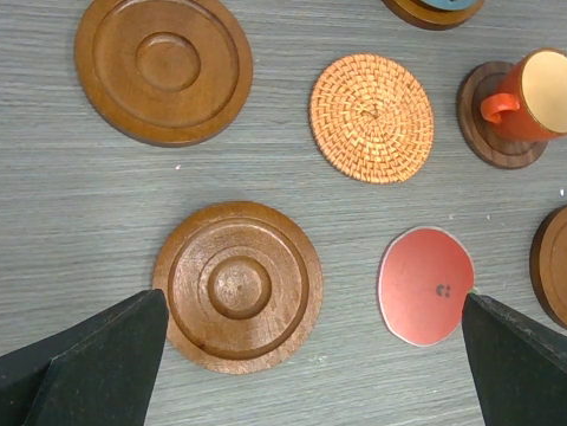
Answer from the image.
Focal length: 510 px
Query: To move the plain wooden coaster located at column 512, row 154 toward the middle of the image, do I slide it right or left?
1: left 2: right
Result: 1
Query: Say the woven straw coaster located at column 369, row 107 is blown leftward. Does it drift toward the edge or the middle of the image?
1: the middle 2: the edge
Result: 1
